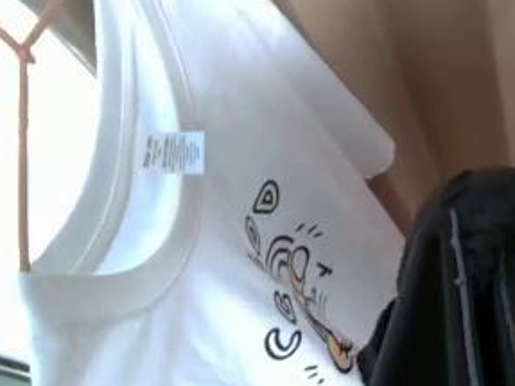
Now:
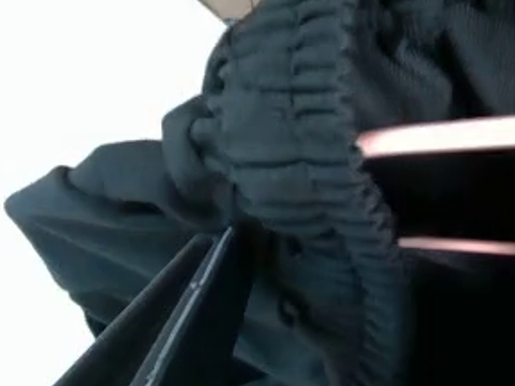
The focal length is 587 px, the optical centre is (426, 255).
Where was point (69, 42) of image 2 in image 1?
[218, 63]
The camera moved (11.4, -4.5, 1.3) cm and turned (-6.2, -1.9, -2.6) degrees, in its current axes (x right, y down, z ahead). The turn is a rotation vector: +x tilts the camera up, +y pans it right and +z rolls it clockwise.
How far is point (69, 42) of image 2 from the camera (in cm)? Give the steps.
In image 1: (218, 63)
Lens distortion: small
Without the rotation = (218, 63) rotated by (6.2, 1.9, 2.6) degrees = (242, -17)
Disparity in x = 242 - 69 = 173 px
Pixels from centre = 242 - 426 = -184 px
Depth = (focal length × move right - pixels from centre × move ahead) / disparity = (587 × 11.4 - (-184) × 1.3) / 173 = (6691.8 - (-239.2)) / 173 = 6931 / 173 = 40.1 cm
